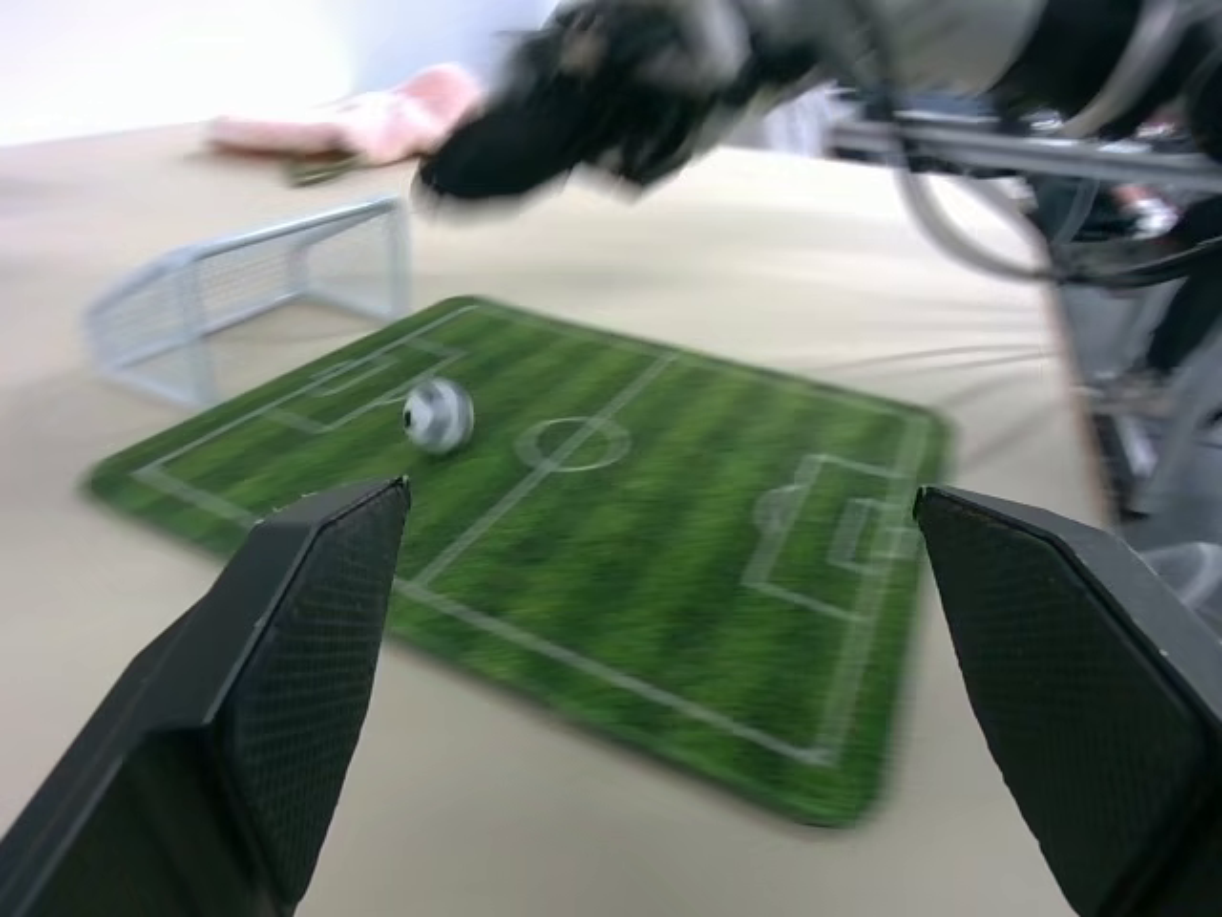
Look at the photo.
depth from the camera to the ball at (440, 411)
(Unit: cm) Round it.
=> 24
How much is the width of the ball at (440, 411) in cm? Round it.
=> 2
